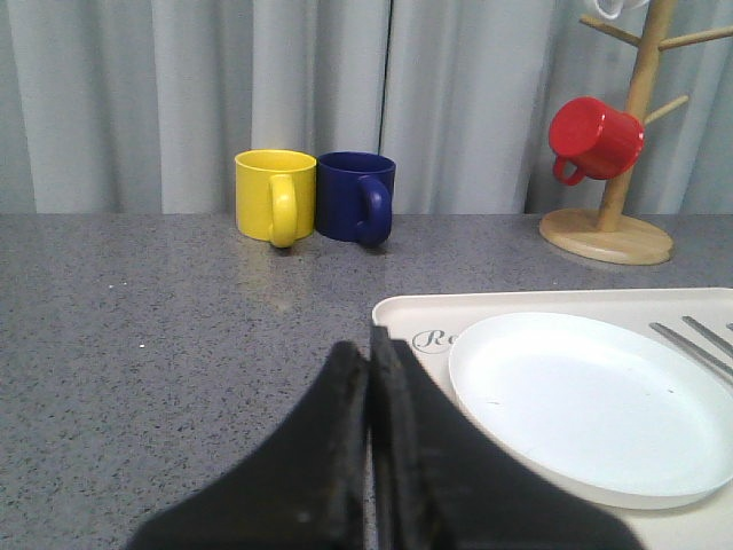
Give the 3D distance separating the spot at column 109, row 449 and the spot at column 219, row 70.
443 millimeters.

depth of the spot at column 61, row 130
617 millimeters.

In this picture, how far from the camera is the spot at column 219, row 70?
635 millimeters.

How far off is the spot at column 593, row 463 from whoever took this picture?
336 millimeters.

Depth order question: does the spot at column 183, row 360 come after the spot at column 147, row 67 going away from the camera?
No.

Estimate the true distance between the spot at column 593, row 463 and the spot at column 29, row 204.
639 millimeters.

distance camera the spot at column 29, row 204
653 millimeters.

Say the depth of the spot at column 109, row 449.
324 millimeters.

